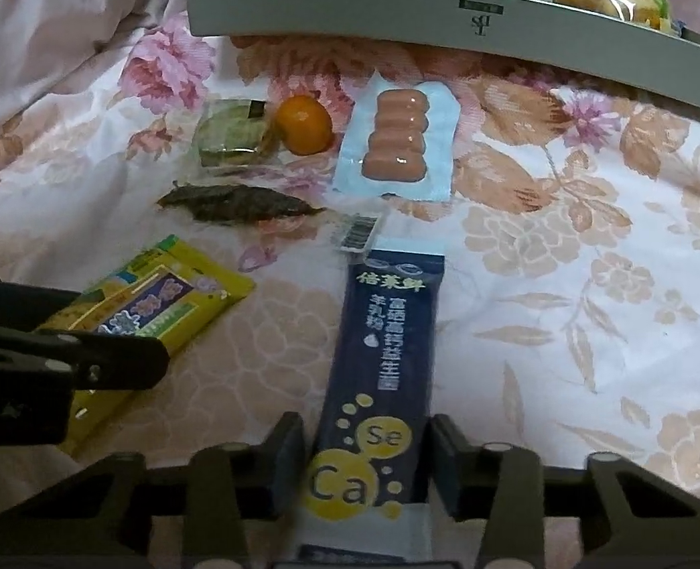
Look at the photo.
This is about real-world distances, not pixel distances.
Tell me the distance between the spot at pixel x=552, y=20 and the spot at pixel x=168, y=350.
0.245 m
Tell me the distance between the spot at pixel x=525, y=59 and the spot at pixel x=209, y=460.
0.254 m
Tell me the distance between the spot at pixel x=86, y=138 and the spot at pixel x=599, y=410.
0.375 m
